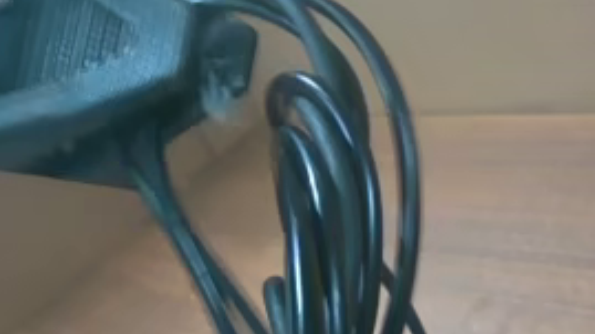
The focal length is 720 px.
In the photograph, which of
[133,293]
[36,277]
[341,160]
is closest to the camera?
[341,160]

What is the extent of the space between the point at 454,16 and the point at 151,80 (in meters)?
0.725

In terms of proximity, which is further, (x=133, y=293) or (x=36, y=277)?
(x=36, y=277)

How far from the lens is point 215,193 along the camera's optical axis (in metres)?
1.048

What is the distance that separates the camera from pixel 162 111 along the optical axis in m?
0.165

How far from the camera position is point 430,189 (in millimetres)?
789

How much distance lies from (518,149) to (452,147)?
0.092 meters

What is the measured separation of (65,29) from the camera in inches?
6.26

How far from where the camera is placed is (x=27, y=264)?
3.205ft

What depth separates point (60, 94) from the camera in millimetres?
158

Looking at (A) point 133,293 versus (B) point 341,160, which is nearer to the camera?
(B) point 341,160

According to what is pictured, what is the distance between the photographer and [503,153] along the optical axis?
78.2 cm

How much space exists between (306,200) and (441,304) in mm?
557

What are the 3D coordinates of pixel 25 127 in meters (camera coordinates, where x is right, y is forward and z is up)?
(-0.061, 0.164, 0.009)

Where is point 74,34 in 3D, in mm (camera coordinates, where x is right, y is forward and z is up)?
(-49, 157, 29)

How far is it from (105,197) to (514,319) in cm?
65.2

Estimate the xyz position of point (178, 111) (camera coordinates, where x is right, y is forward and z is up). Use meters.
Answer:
(-0.027, 0.164, 0.013)

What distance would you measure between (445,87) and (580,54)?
19.4 centimetres

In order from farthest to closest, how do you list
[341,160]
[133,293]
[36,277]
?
[36,277] > [133,293] > [341,160]

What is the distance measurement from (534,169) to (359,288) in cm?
68.3

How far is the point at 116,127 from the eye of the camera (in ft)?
0.561

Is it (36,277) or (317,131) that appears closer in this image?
(317,131)

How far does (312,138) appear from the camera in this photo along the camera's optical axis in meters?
0.096
